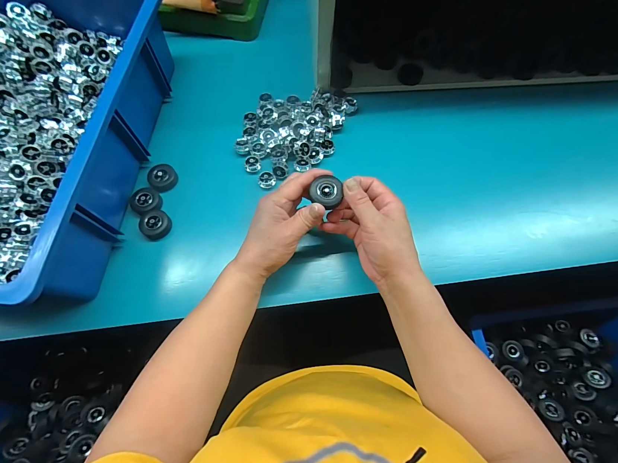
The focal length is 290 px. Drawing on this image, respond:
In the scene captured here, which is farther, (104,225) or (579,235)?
(579,235)

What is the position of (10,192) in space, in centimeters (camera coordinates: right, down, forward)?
(-37.5, -4.9, 37.0)

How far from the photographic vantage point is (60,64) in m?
0.459

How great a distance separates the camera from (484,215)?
42.9 cm

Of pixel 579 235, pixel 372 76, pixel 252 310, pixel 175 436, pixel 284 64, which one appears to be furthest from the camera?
pixel 284 64

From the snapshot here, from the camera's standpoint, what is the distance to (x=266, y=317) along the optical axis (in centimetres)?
52.0

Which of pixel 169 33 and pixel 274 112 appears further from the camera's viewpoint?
pixel 169 33

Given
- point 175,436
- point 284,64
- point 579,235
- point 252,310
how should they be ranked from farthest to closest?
point 284,64 > point 579,235 > point 252,310 > point 175,436

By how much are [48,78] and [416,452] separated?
649mm

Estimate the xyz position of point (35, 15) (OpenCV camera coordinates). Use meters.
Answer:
(-0.424, -0.335, 0.455)

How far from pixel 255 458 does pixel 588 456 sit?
24.24 inches

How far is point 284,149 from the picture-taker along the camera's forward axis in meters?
0.433

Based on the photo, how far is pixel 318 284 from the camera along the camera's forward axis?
1.216 feet

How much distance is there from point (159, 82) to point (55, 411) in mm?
565

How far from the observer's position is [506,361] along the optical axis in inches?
21.80

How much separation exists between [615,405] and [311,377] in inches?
20.74

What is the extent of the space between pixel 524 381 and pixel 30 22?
40.37 inches

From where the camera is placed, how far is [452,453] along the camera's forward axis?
208 millimetres

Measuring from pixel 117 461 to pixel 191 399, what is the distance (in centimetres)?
6.4

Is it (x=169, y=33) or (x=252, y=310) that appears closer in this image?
(x=252, y=310)

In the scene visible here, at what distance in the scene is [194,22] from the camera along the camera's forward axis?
536 millimetres

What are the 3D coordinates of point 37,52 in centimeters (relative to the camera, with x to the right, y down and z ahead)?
(-41.8, -27.5, 45.2)

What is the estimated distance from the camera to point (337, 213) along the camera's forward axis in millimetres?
344
